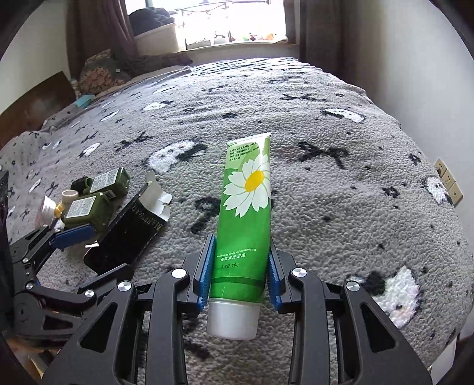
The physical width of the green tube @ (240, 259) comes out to 0.031 meters.
